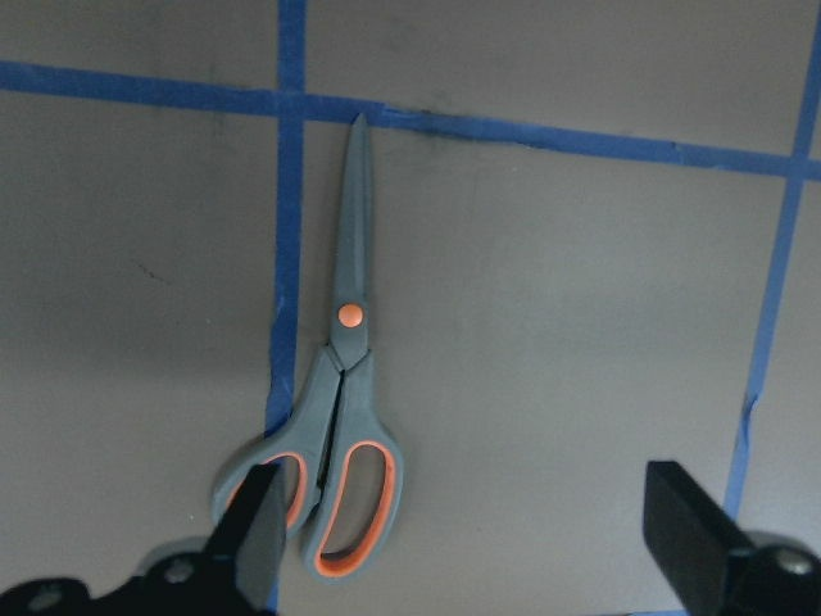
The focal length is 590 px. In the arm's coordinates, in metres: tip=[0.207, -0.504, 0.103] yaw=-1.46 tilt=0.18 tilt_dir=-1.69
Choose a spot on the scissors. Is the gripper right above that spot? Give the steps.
Scissors: pixel (335, 422)
Where the gripper would land: (401, 405)
Offset right in the picture ≈ -0.029 m
Offset up in the picture ≈ -0.006 m
Picture right, in the arm's axes = (cos(yaw), sin(yaw)) = (cos(-1.46), sin(-1.46)) = (0.111, -0.994)
Picture up, in the arm's axes = (-sin(yaw), cos(yaw)) = (0.994, 0.111)
Move = offset right × picture right + offset up × picture up = -0.029 × (0.111, -0.994) + (-0.006) × (0.994, 0.111) = (-0.009, 0.028) m
Target = tip + move = (0.207, -0.504) + (-0.009, 0.028) = (0.198, -0.476) m
Distance to move = √((-0.009)² + 0.028²) = 0.029 m
Lined up (within 0.02 m)? 0.029 ≥ 0.02, so no
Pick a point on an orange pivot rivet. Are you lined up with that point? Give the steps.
Orange pivot rivet: pixel (352, 315)
Where the gripper would land: (401, 405)
Offset right in the picture ≈ -0.022 m
Offset up in the picture ≈ 0.042 m
Picture right, in the arm's axes = (cos(yaw), sin(yaw)) = (cos(-1.46), sin(-1.46)) = (0.111, -0.994)
Picture up, in the arm's axes = (-sin(yaw), cos(yaw)) = (0.994, 0.111)
Move = offset right × picture right + offset up × picture up = -0.022 × (0.111, -0.994) + 0.042 × (0.994, 0.111) = (0.039, 0.027) m
Target = tip + move = (0.207, -0.504) + (0.039, 0.027) = (0.246, -0.477) m
Distance to move = √(0.039² + 0.027²) = 0.047 m
Lined up (within 0.02 m)? 0.047 ≥ 0.02, so no
